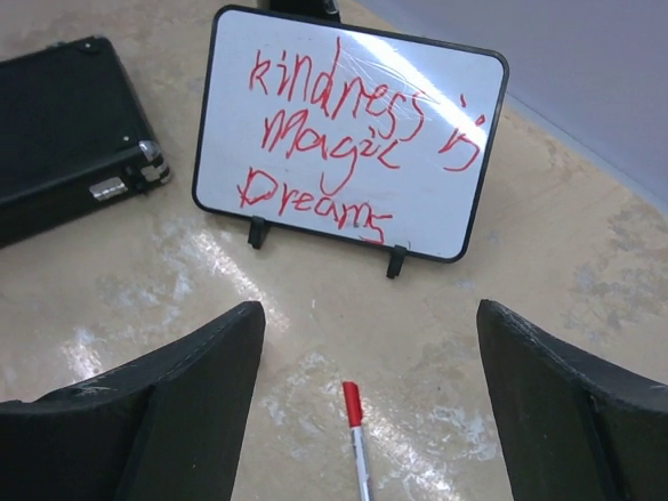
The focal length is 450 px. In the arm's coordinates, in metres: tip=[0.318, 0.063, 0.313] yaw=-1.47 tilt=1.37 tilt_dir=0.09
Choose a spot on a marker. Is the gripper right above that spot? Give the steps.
Marker: at (351, 392)
Spot straight below the gripper: (353, 428)
Offset right in the image ≈ -0.003 m
Offset up in the image ≈ 0.032 m
Image right, in the arm's axes = (cos(yaw), sin(yaw)) = (cos(-1.47), sin(-1.47)) = (0.101, -0.995)
Image up, in the arm's axes = (-sin(yaw), cos(yaw)) = (0.995, 0.101)
Move = offset right · image right + offset up · image up = -0.003 · (0.101, -0.995) + 0.032 · (0.995, 0.101) = (0.032, 0.006) m
New position = tip + move = (0.318, 0.063) + (0.032, 0.006) = (0.350, 0.069) m
Length of the move = √(0.032² + 0.006²) = 0.033 m
Lined up (within 0.02 m)? 0.033 ≥ 0.02, so no
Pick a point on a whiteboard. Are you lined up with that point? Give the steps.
Whiteboard: at (348, 132)
Spot straight below the gripper: (353, 428)
Offset right in the image ≈ -0.012 m
Offset up in the image ≈ 0.269 m
Image right, in the arm's axes = (cos(yaw), sin(yaw)) = (cos(-1.47), sin(-1.47)) = (0.101, -0.995)
Image up, in the arm's axes = (-sin(yaw), cos(yaw)) = (0.995, 0.101)
Move = offset right · image right + offset up · image up = -0.012 · (0.101, -0.995) + 0.269 · (0.995, 0.101) = (0.266, 0.039) m
New position = tip + move = (0.318, 0.063) + (0.266, 0.039) = (0.584, 0.102) m
Length of the move = √(0.266² + 0.039²) = 0.269 m
Lined up (within 0.02 m)? 0.269 ≥ 0.02, so no
